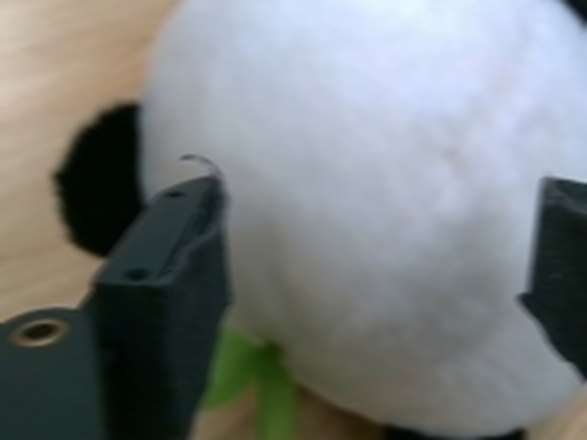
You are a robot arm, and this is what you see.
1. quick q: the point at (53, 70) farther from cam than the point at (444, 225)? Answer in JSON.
{"answer": true}
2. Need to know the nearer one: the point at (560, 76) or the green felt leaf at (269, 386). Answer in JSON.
{"answer": "point at (560, 76)"}
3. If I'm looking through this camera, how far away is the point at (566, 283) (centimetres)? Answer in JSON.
{"answer_cm": 9.1}
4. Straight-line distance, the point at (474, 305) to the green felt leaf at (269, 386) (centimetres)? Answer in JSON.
{"answer_cm": 6.3}
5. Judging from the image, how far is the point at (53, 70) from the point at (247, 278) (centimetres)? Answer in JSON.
{"answer_cm": 14.6}
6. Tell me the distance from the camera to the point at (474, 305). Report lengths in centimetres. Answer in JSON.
{"answer_cm": 13.1}
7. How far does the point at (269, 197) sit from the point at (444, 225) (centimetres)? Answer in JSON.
{"answer_cm": 3.8}
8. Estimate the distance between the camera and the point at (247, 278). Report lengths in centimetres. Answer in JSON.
{"answer_cm": 14.6}
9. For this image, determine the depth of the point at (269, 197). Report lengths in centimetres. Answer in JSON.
{"answer_cm": 13.4}
